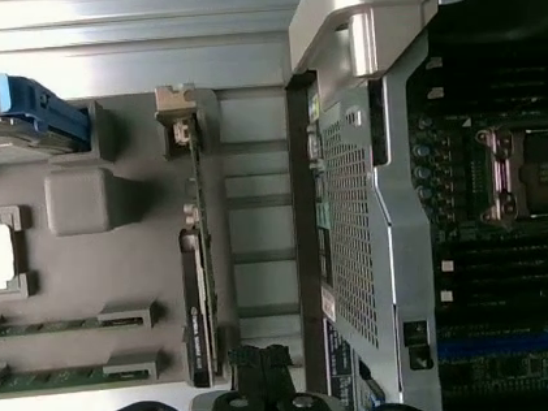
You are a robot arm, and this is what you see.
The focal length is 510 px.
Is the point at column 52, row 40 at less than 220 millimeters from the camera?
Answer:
Nope.
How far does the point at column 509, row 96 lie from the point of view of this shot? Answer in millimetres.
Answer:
367
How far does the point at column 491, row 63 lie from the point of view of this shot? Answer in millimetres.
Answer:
365
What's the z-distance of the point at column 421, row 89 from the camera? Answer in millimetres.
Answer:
359
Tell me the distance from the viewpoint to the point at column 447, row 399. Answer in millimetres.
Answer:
368
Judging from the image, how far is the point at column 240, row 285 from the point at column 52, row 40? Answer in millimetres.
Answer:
223
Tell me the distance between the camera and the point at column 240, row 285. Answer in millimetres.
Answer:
370
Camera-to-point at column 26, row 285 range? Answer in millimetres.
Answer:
339
